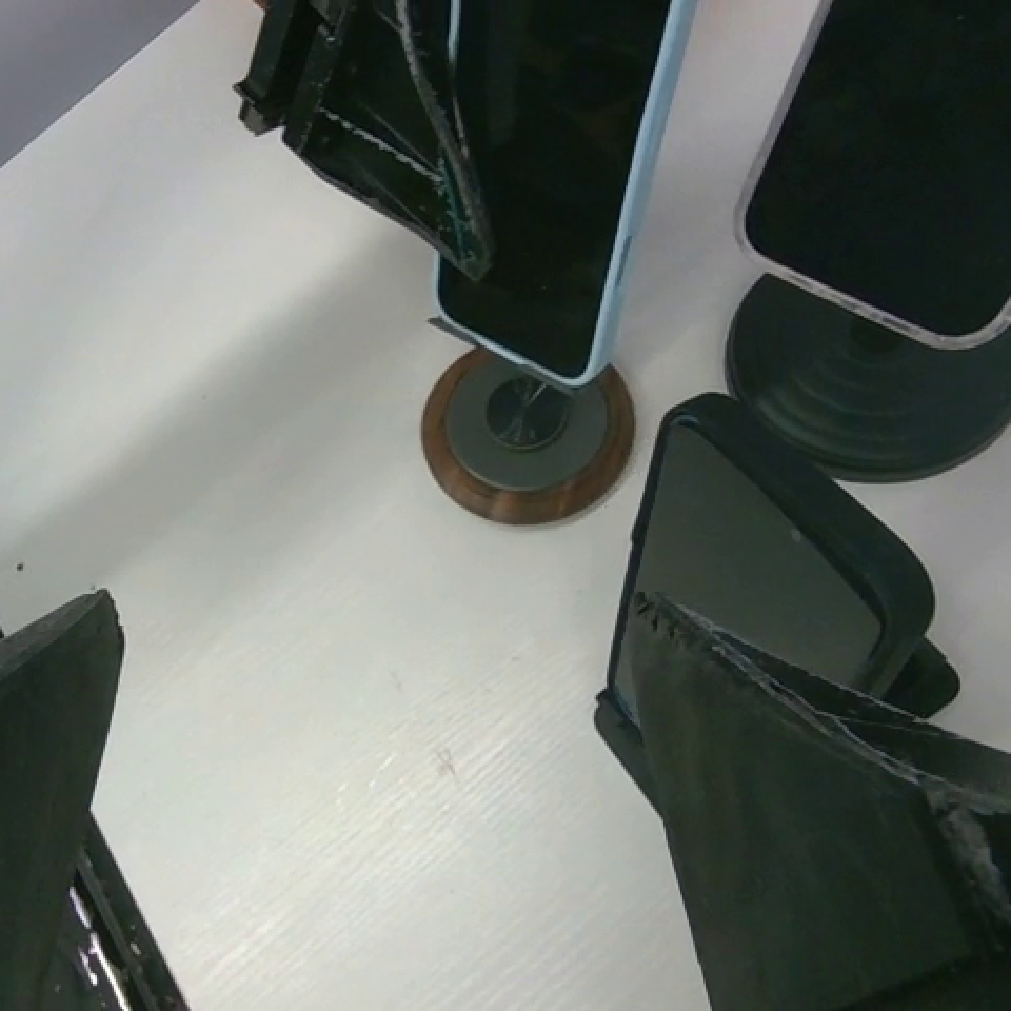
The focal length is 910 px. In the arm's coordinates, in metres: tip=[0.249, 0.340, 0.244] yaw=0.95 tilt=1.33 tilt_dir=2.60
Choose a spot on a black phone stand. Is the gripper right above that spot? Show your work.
Black phone stand: pixel (885, 405)
Spot straight below the gripper: (559, 791)
Error right in the picture ≈ 0.140 m
Error up in the picture ≈ 0.137 m
Picture right, in the arm's axes = (cos(yaw), sin(yaw)) = (cos(0.95), sin(0.95)) = (0.582, 0.813)
Picture up, in the arm's axes = (-sin(yaw), cos(yaw)) = (-0.813, 0.582)
Move = error right × picture right + error up × picture up = 0.140 × (0.582, 0.813) + 0.137 × (-0.813, 0.582) = (-0.030, 0.194) m
Goal = tip + move = (0.249, 0.340) + (-0.030, 0.194) = (0.219, 0.534) m
Length of the move = √((-0.030)² + 0.194²) = 0.196 m
Lined up (within 0.02 m)? 0.196 ≥ 0.02, so no
